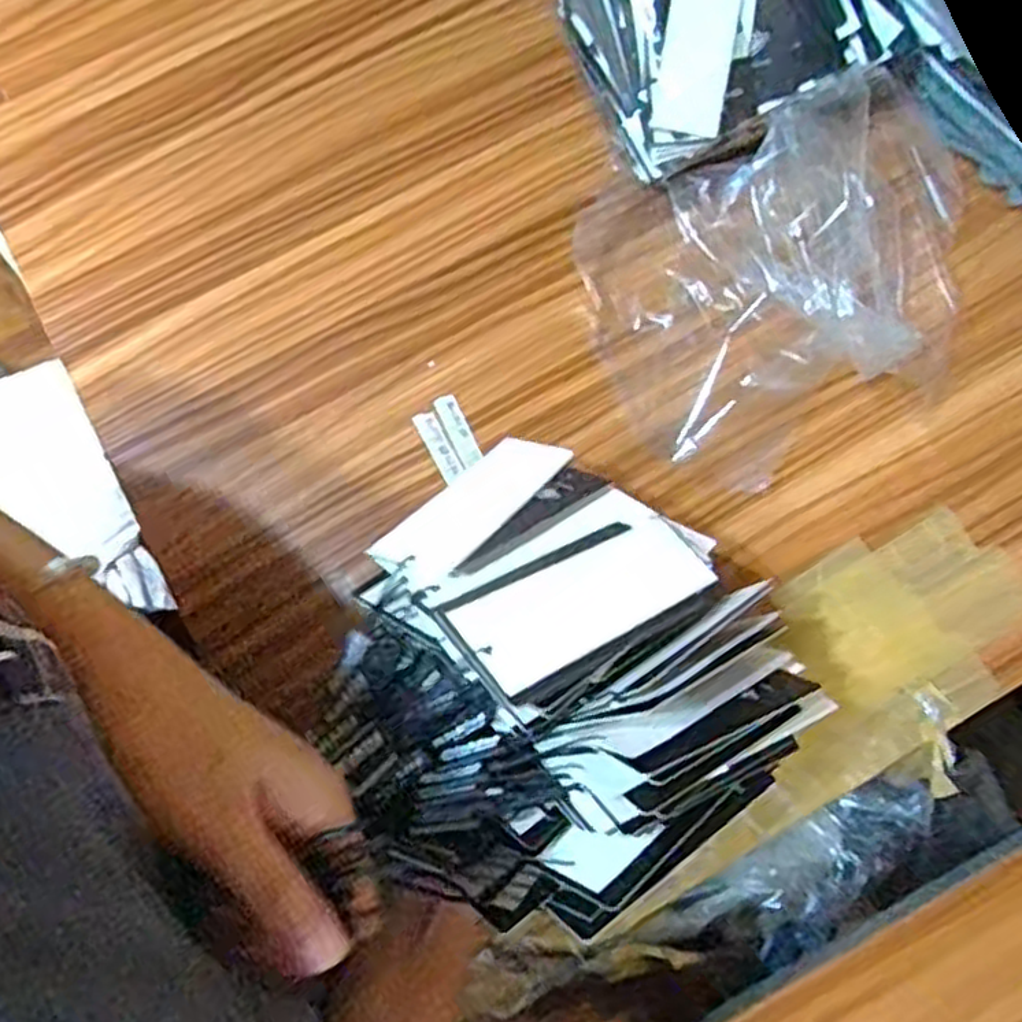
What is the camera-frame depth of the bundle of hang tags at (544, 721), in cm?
36.7
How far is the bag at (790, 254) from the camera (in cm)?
50.0
